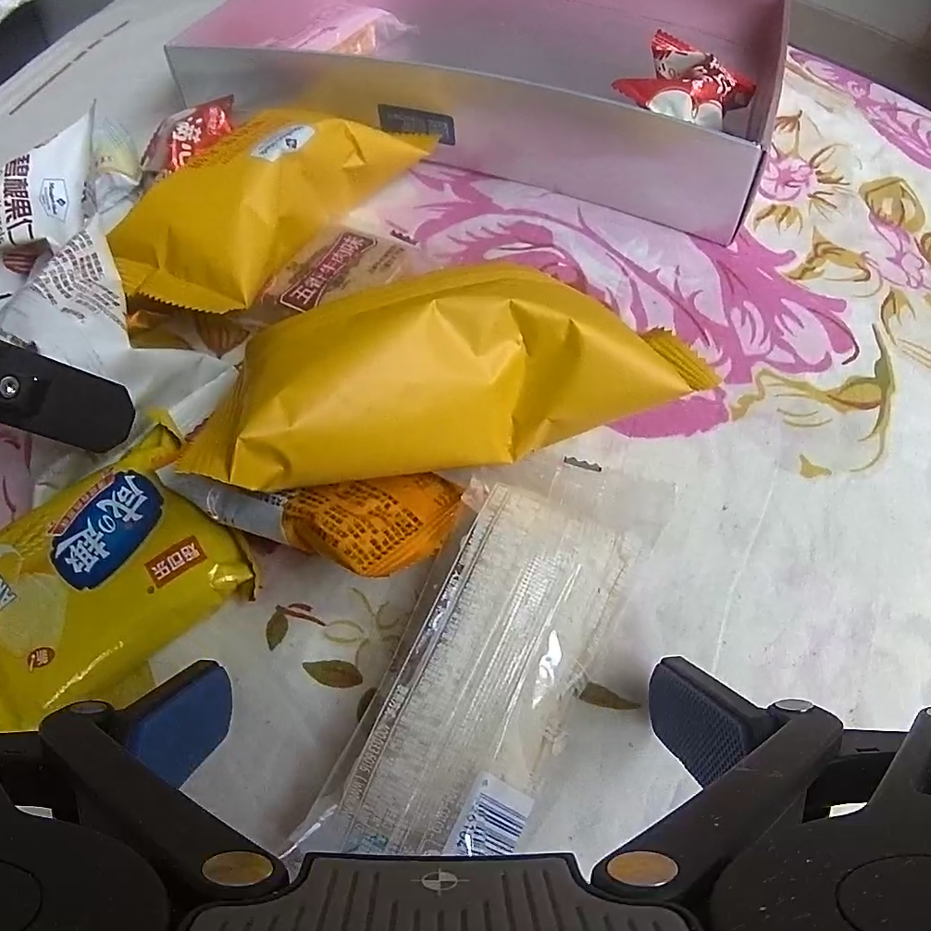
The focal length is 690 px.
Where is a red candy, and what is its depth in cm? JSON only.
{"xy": [686, 83], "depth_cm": 22.5}
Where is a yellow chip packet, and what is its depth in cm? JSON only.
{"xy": [98, 575], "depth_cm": 15.9}
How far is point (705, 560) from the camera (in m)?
0.178
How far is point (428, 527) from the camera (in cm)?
16.4
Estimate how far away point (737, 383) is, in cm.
20.3
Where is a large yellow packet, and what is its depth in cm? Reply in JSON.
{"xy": [440, 370], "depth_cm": 15.2}
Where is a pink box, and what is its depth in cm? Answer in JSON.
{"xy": [589, 139], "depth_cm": 21.5}
